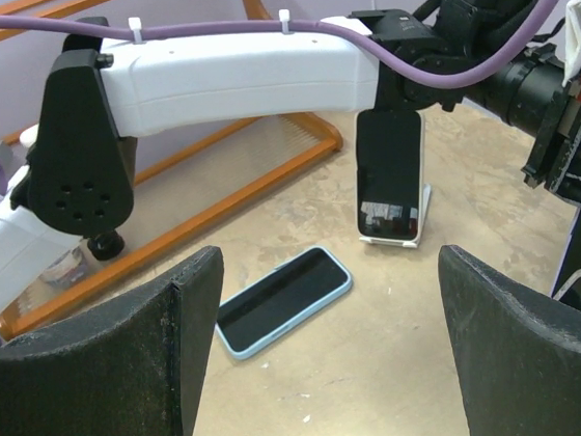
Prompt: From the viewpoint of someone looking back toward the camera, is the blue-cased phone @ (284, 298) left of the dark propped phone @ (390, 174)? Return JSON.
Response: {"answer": "no"}

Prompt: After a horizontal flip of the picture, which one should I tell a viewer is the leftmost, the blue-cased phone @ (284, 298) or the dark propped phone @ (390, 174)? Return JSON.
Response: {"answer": "the dark propped phone"}

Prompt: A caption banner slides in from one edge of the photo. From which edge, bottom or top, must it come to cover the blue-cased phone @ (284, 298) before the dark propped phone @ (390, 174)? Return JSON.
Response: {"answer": "bottom"}

